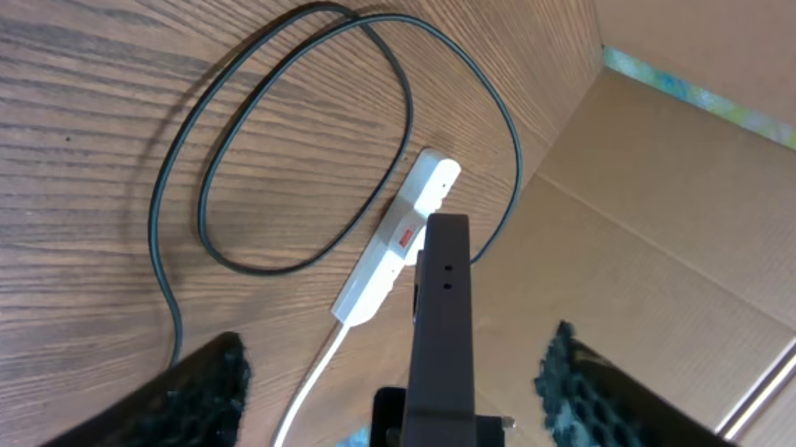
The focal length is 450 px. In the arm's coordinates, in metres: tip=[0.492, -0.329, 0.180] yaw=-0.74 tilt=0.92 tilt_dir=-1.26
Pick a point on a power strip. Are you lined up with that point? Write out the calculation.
Power strip: pixel (395, 245)
Spot straight below the gripper: (49, 42)
Offset right in the image ≈ 0.154 m
Offset up in the image ≈ -0.265 m
Image right, in the arm's axes = (cos(yaw), sin(yaw)) = (cos(-0.74), sin(-0.74)) = (0.738, -0.674)
Image up, in the arm's axes = (-sin(yaw), cos(yaw)) = (0.674, 0.738)
Move = offset right * image right + offset up * image up = 0.154 * (0.738, -0.674) + (-0.265) * (0.674, 0.738) = (-0.065, -0.299) m
Goal = tip + move = (0.492, -0.329) + (-0.065, -0.299) = (0.427, -0.628) m
Distance to move = sqrt((-0.065)^2 + (-0.299)^2) = 0.306 m
Lined up (within 0.02 m)? 0.306 >= 0.02, so no
